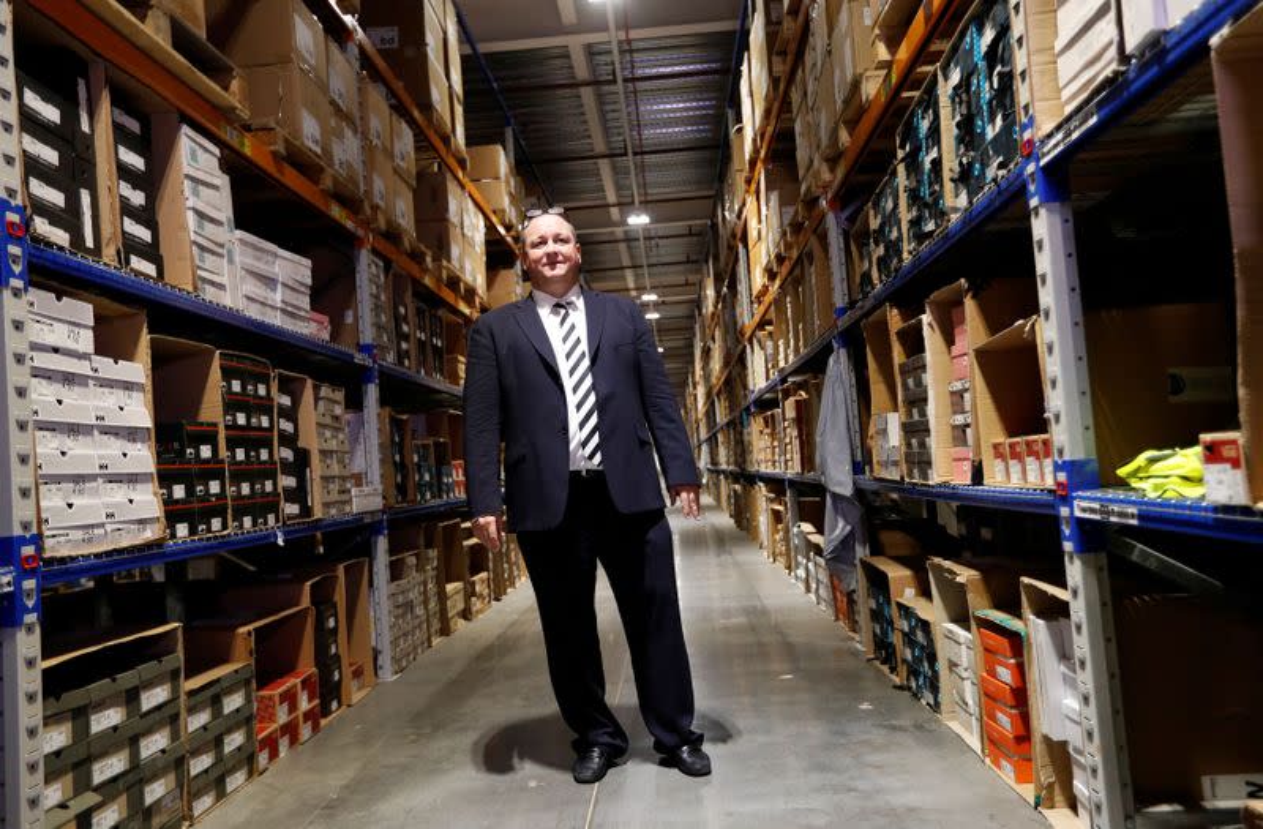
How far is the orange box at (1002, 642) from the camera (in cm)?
261.3
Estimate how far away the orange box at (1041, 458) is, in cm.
233.2
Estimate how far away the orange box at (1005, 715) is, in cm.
253.3
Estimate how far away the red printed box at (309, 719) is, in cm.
360.9
